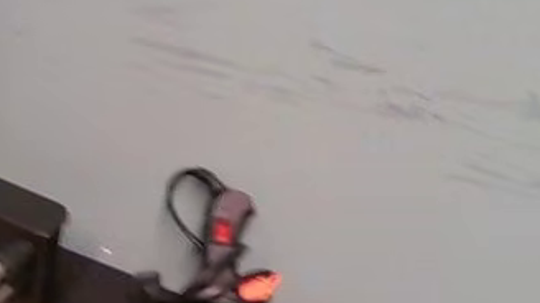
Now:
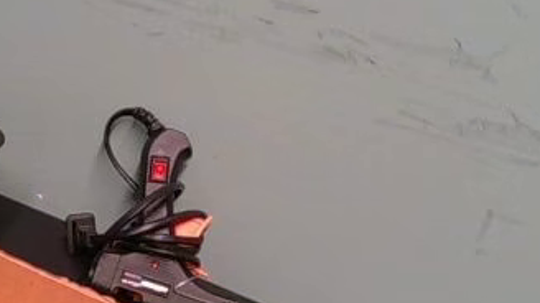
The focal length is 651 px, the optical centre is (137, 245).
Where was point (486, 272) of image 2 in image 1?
out of view
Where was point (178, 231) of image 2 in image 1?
[244, 293]
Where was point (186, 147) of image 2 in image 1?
[249, 208]
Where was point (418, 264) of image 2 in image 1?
out of view
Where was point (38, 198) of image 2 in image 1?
[105, 252]
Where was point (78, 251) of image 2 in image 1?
out of view
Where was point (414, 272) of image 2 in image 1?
out of view
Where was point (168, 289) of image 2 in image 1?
out of view
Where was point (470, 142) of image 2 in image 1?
out of view
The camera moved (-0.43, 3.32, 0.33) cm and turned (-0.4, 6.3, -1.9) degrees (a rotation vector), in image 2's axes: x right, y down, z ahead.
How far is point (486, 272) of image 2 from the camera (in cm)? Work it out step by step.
Same point in image 1: out of view, so can't triangulate
Depth ≈ 36.1 cm
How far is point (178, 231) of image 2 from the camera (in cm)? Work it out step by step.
Same point in image 1: (244, 293)
Lens distortion: small
Corrected for the turn = (244, 293) rotated by (0.4, -6.3, 1.9) degrees = (170, 290)
Shift in y = 290 - 231 = 59 px
Pixels from centre = 290 - 245 = 45 px
Depth = (focal length * move down - pixels from centre * move ahead) / shift = (651 * 3.32 - 45 * 0.33) / 59 = (2161.32 - 14.85) / 59 = 2146.47 / 59 = 36.4 cm
